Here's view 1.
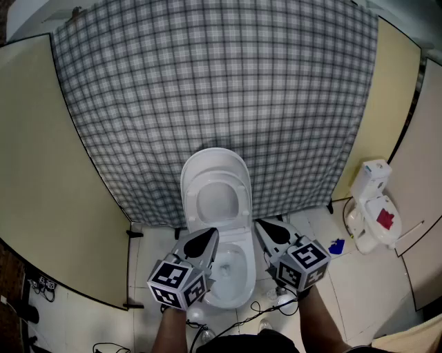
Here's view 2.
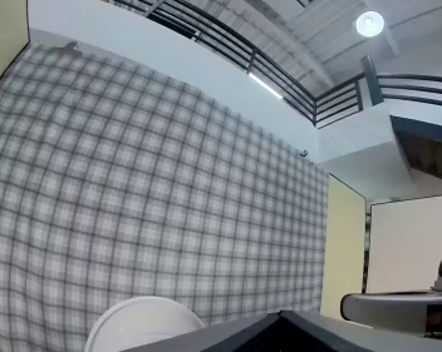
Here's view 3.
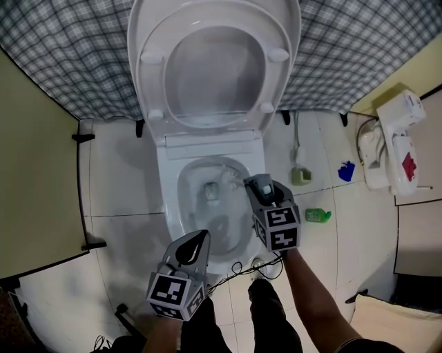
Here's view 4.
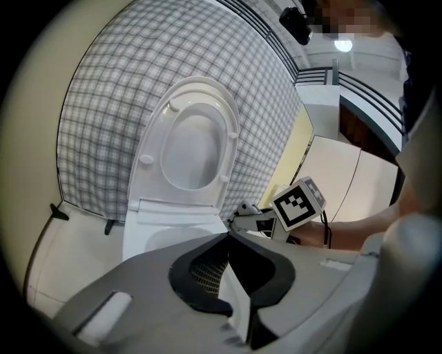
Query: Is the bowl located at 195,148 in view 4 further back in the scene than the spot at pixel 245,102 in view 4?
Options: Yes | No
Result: No
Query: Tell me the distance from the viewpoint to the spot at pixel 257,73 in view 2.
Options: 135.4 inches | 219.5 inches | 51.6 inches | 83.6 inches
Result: 83.6 inches
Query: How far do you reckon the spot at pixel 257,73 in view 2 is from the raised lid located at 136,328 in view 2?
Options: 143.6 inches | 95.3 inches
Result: 95.3 inches
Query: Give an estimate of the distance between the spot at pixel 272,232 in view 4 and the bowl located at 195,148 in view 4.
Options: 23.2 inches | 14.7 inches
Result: 14.7 inches
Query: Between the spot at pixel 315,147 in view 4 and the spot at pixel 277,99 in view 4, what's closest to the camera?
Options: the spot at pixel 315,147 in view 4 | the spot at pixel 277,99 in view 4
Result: the spot at pixel 277,99 in view 4
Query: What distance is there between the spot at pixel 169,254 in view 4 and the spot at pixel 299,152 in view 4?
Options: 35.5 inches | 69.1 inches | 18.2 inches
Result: 69.1 inches
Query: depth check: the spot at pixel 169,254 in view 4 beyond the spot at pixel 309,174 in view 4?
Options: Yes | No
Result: No
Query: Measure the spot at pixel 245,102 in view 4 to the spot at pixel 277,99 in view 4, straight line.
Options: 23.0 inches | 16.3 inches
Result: 16.3 inches
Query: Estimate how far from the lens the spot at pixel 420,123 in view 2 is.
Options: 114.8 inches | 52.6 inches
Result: 52.6 inches
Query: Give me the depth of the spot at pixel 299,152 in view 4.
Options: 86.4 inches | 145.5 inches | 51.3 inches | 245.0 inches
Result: 51.3 inches
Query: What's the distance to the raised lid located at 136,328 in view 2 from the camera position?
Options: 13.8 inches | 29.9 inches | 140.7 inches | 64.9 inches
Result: 13.8 inches
